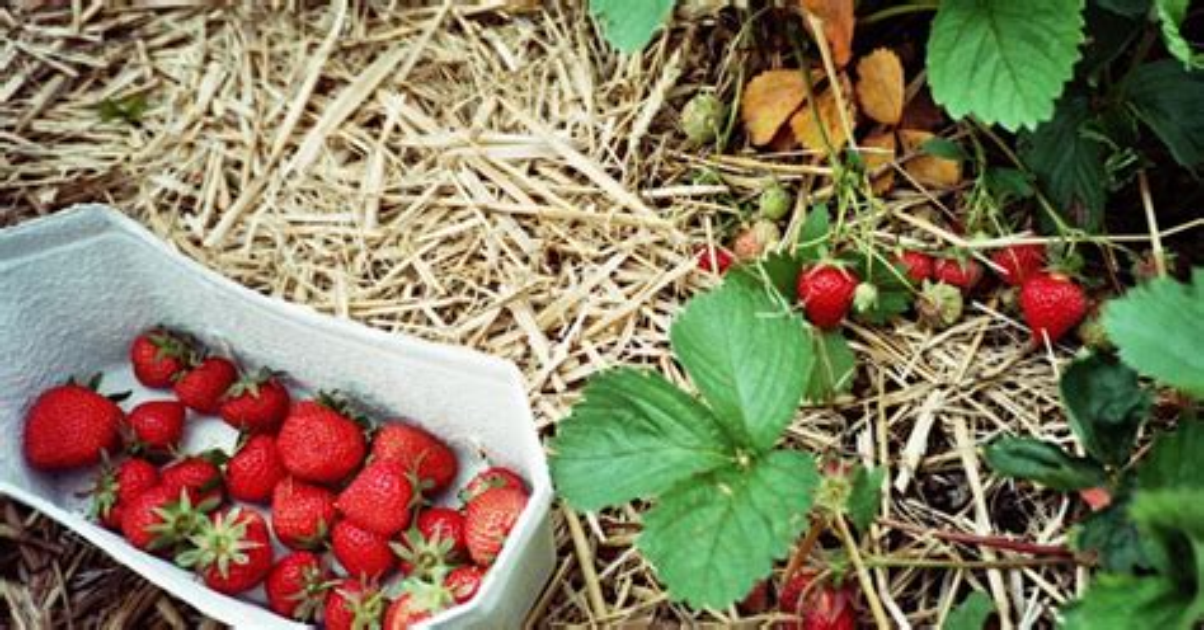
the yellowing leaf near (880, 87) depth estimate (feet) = 4.1
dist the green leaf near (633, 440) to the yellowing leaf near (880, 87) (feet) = 0.9
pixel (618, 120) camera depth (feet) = 4.3
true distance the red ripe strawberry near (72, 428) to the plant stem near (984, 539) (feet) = 1.5
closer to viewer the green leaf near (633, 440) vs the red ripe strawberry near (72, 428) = green leaf
